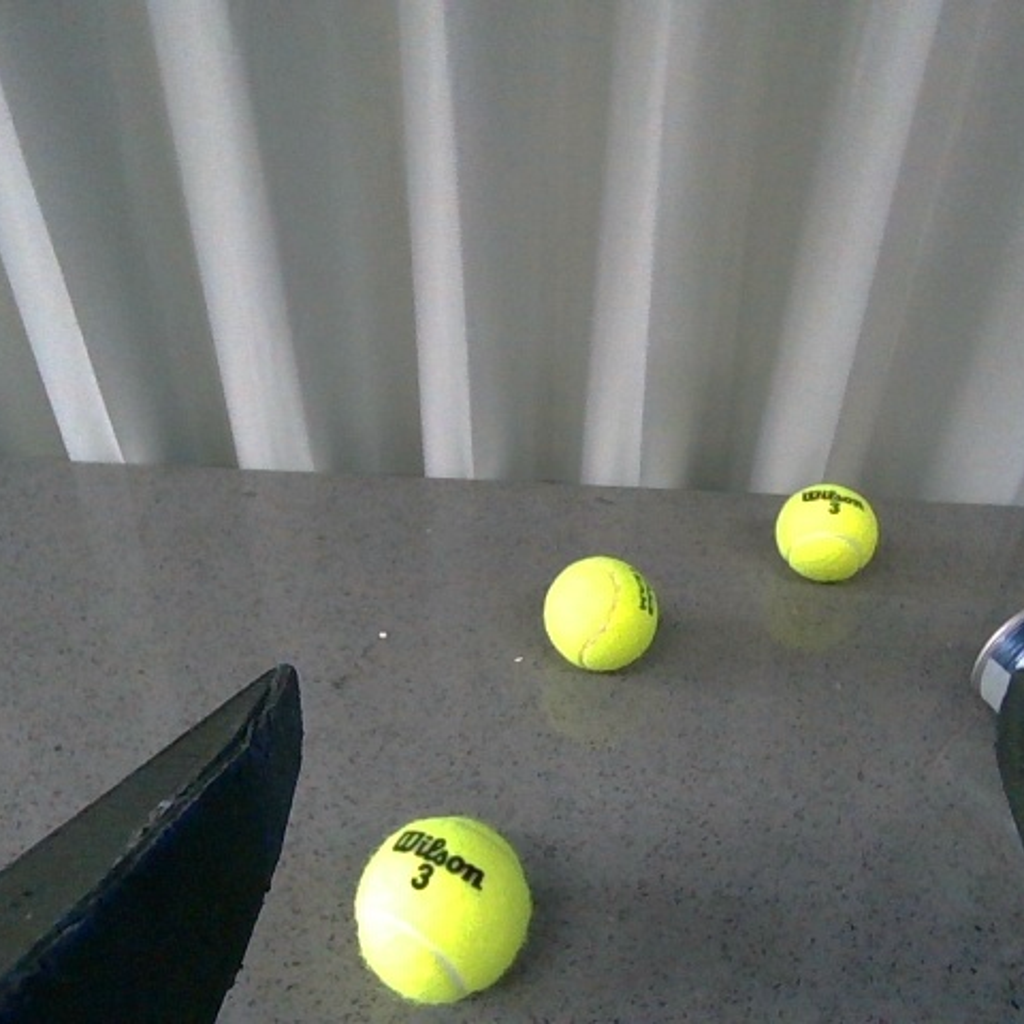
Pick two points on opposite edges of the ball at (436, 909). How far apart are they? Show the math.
Physical span ≈ 6.8 cm
Endpoints: (355, 909), (532, 909)
Span in pixels = 532 - 355 = 177 px
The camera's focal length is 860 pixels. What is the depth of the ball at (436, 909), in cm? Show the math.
Distance from the camera = focal length × physical span / span in pixels = 860 × 6.8 / 177 = 33.0 cm
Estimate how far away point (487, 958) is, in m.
0.313
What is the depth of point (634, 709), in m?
0.487
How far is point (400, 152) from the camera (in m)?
0.588
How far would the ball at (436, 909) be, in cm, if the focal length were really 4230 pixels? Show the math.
Distance from the camera = focal length × physical span / span in pixels = 4230 × 6.8 / 177 = 162.5 cm
